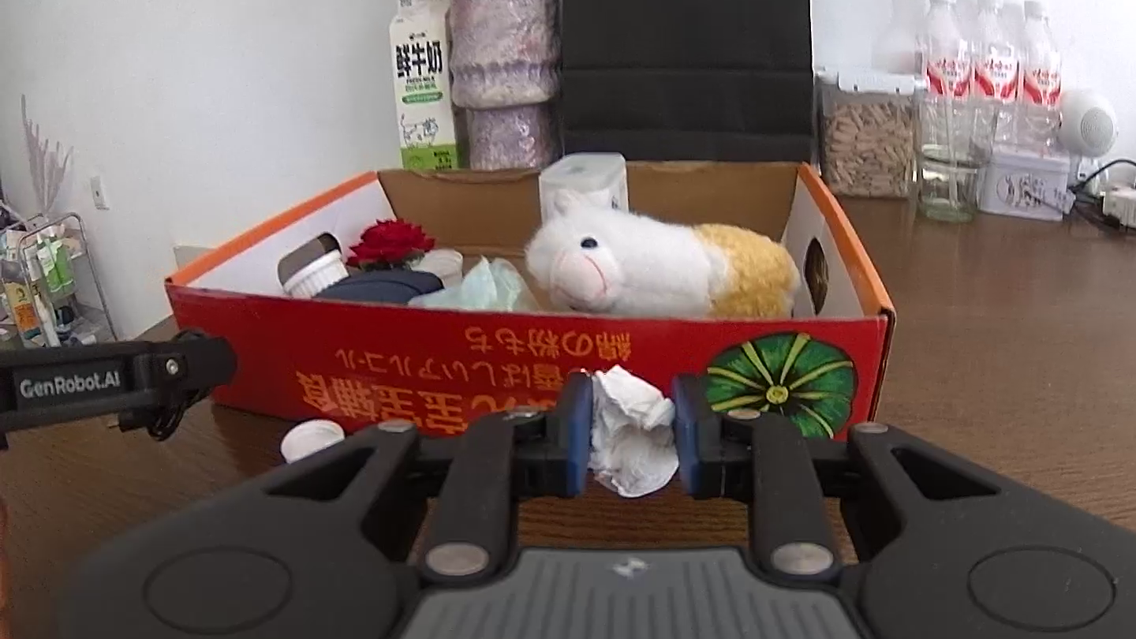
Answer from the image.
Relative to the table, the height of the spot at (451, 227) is 2.4 cm.
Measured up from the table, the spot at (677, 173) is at 6.5 cm.
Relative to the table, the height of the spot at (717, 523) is 0.0 cm.
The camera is 16.0 cm above the table.
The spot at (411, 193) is 5.3 cm above the table.
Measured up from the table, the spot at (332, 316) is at 6.6 cm.
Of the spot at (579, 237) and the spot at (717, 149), the spot at (717, 149) is lower.
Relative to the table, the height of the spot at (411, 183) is 6.1 cm.
